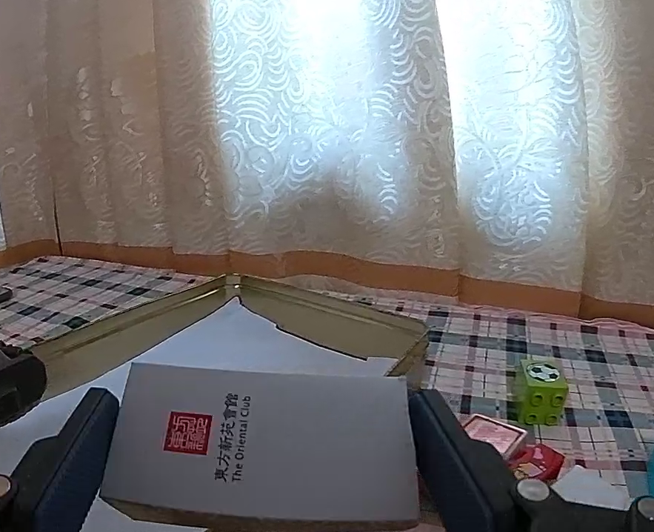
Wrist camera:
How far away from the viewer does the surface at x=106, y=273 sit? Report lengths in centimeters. 57.4 cm
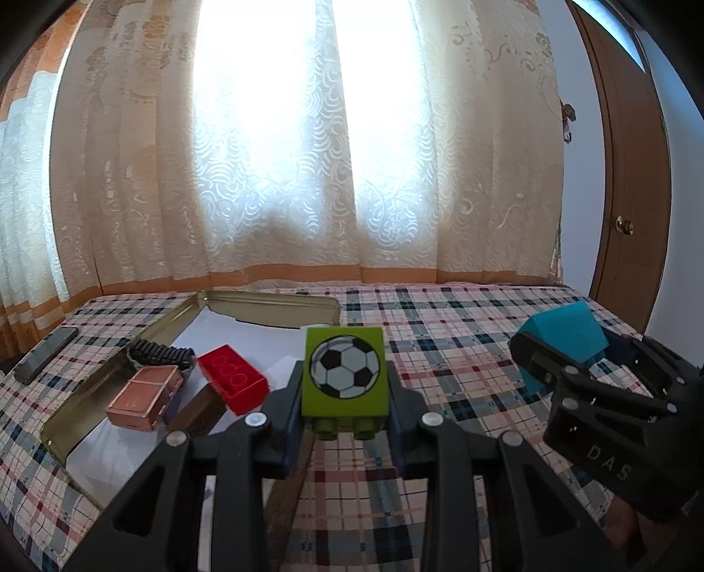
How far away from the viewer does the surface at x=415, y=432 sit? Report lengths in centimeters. 7.3 cm
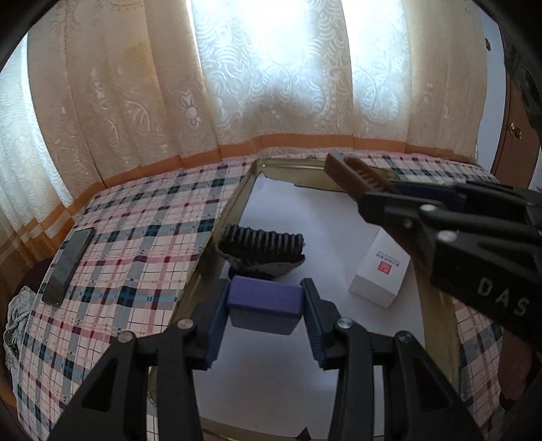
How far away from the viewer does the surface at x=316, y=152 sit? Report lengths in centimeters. 39.2 cm
